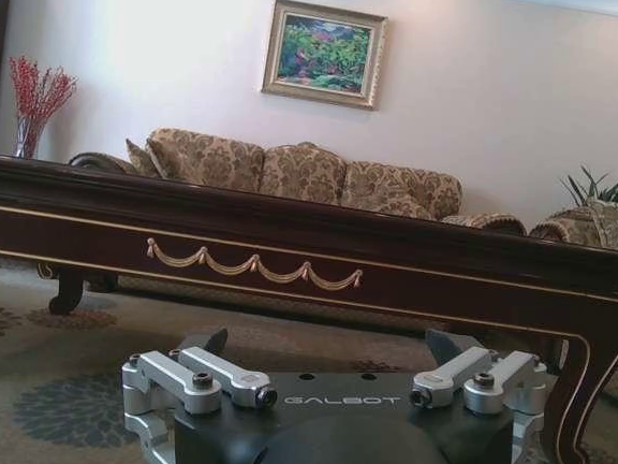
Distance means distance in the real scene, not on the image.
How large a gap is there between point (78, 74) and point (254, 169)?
4.759ft

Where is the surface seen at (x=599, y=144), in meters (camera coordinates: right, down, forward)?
(2.077, -0.626, 2.997)

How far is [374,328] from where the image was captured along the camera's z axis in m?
2.073

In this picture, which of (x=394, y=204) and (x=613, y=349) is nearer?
(x=613, y=349)

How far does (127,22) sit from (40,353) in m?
2.561

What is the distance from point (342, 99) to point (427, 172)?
0.790 m

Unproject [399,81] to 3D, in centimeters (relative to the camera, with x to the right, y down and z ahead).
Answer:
(63.6, -105.8, 296.2)

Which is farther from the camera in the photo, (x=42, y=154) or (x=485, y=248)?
(x=42, y=154)

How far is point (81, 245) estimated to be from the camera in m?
0.866

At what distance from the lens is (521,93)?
117.50 inches

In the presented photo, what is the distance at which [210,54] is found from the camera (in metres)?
2.925

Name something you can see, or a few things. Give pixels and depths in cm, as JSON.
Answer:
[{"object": "framed painting", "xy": [324, 52], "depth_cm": 293.9}]

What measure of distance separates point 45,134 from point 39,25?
75.0 cm

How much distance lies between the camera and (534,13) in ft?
9.822

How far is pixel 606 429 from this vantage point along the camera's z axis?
1.219 m

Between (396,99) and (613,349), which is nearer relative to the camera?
(613,349)

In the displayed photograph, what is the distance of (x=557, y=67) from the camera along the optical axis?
9.825ft

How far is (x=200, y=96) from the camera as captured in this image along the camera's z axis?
9.597ft
